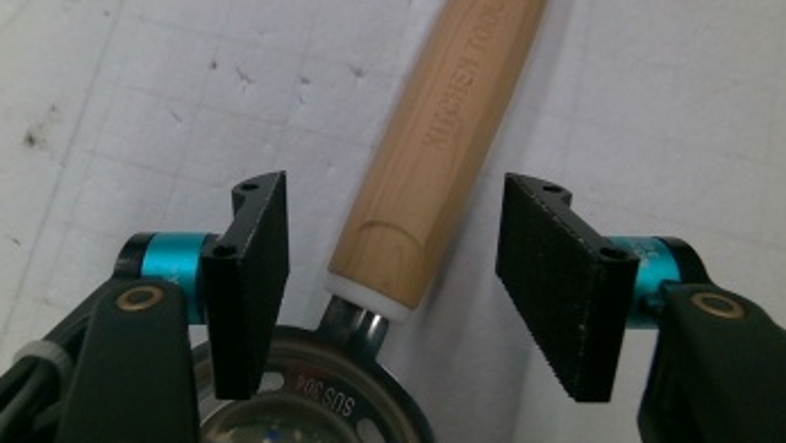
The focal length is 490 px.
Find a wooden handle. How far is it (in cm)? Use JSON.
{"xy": [441, 126], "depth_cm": 10.7}
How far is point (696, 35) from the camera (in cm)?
12.8
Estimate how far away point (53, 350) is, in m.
0.064
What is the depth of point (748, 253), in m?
0.116
